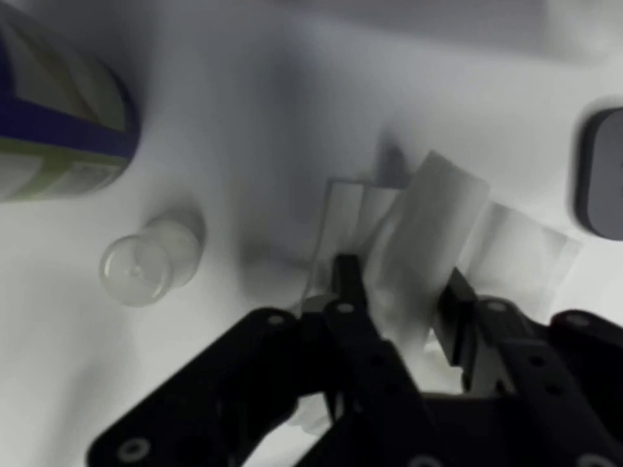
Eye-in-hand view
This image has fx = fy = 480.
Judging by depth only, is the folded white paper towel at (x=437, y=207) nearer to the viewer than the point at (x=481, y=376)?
Nope.

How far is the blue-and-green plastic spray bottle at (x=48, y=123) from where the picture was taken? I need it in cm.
10.7

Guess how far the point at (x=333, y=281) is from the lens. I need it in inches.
6.2

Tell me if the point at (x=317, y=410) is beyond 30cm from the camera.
Nope.

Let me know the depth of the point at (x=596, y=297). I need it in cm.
17.8

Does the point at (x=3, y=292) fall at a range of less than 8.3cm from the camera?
Nope.

